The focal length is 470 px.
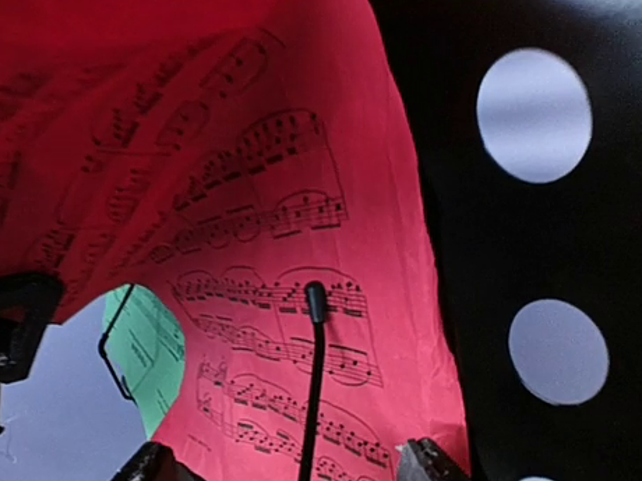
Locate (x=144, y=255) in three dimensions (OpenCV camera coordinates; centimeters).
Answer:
(-7.7, 0.7, 19.7)

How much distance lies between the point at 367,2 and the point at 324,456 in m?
0.138

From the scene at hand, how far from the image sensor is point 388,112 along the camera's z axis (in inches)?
3.88

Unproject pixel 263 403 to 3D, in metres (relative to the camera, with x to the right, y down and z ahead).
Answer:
(-0.022, 0.065, 0.182)

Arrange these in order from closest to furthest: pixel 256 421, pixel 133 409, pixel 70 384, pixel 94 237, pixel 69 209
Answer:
pixel 69 209 < pixel 94 237 < pixel 256 421 < pixel 70 384 < pixel 133 409

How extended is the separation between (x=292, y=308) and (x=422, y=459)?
0.077m

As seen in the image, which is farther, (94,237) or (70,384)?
(70,384)

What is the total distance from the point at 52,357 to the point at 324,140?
0.833 m

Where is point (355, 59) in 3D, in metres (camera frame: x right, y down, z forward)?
(0.008, -0.040, 0.099)

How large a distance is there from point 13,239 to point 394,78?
0.425 feet

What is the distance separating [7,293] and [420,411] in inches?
6.07

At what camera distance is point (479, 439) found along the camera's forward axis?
0.342 ft

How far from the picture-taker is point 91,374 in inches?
31.86

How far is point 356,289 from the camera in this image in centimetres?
12.6

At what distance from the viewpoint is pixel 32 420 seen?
0.716 metres

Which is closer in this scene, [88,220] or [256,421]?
[88,220]

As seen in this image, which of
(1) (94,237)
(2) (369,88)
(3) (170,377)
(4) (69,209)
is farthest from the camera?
(3) (170,377)

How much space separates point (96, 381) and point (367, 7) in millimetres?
909

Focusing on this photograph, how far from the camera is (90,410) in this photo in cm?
80.3

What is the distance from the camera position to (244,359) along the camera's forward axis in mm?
189

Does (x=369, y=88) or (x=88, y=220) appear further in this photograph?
(x=88, y=220)

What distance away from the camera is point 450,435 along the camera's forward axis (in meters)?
0.111

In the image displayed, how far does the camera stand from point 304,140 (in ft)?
0.396
